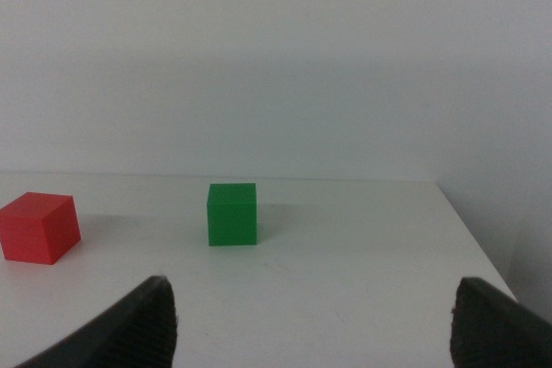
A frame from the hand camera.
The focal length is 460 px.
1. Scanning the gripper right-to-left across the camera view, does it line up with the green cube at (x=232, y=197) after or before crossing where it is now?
after
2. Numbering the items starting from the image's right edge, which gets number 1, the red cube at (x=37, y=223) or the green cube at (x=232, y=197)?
the green cube
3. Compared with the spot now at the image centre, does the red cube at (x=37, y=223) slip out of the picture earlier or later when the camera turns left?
later
